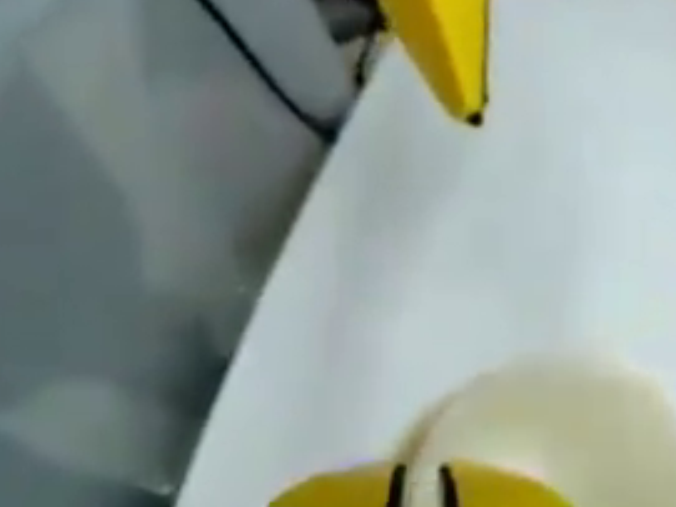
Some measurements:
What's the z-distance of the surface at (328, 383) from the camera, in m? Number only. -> 0.242
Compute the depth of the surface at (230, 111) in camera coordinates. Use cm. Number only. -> 26.0
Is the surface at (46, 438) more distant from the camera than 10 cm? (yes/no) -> Yes.
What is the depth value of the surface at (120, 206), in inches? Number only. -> 8.9
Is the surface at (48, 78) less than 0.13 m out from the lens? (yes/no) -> No.
